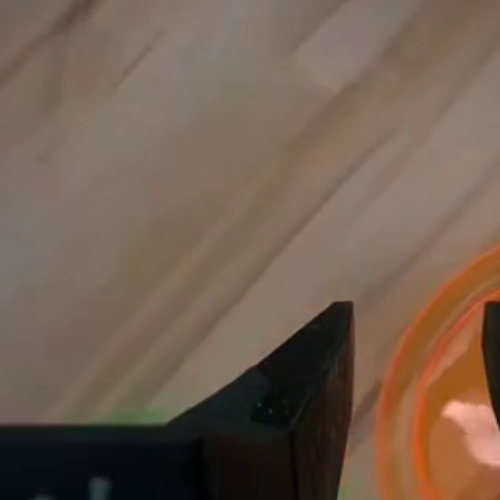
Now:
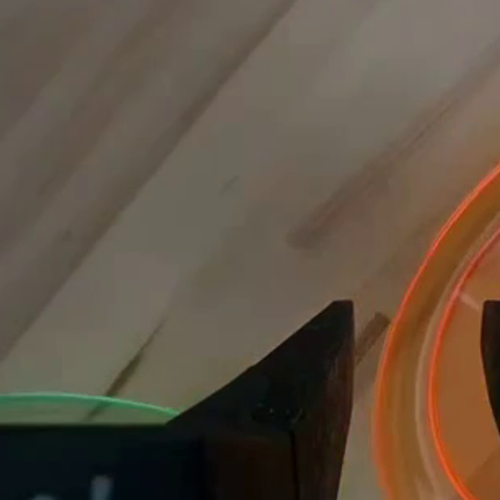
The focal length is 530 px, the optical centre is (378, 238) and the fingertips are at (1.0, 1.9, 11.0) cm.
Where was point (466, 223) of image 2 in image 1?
[433, 316]
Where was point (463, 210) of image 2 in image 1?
[431, 311]
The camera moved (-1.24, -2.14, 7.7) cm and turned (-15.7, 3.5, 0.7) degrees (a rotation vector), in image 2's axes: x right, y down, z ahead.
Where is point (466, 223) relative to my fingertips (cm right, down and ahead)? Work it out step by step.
Same point in image 1: (433, 316)
Lens distortion: small
Without the rotation = (433, 316) rotated by (15.7, -3.5, -0.7) degrees = (400, 169)
Disparity in x = 400 - 466 = -66 px
Pixels from centre = 400 - 378 = 22 px
Depth = (focal length × move right - pixels from centre × move ahead) / disparity = (530 × (-1.24) - 22 × 7.7) / (-66) = (-657.2 - 169.4) / (-66) = -826.6 / (-66) = 12.5 cm
Right of the camera = (x - centre x) × depth / focal length = (466 - 378) × 12.5 / 530 = 2.1 cm
Down from the camera = (y - centre y) × depth / focal length = (223 - 238) × 12.5 / 530 = -0.4 cm
From the fingertips = (right, down, depth) - fingertips = (2.1, -0.4, 12.5) - (1.0, 1.9, 11.0) = (1.1, -2.3, 1.5) cm
Between the fingers? no
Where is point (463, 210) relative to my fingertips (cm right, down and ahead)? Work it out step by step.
Same point in image 1: (431, 311)
Lens distortion: small
Without the rotation = (431, 311) rotated by (15.7, -3.5, -0.7) degrees = (398, 164)
Disparity in x = 398 - 463 = -65 px
Pixels from centre = 398 - 378 = 20 px
Depth = (focal length × move right - pixels from centre × move ahead) / disparity = (530 × (-1.24) - 20 × 7.7) / (-65) = (-657.2 - 154) / (-65) = -811.2 / (-65) = 12.5 cm
Right of the camera = (x - centre x) × depth / focal length = (463 - 378) × 12.5 / 530 = 2.0 cm
Down from the camera = (y - centre y) × depth / focal length = (210 - 238) × 12.5 / 530 = -0.7 cm
From the fingertips = (right, down, depth) - fingertips = (2.0, -0.7, 12.5) - (1.0, 1.9, 11.0) = (1.0, -2.6, 1.5) cm
Between the fingers? no
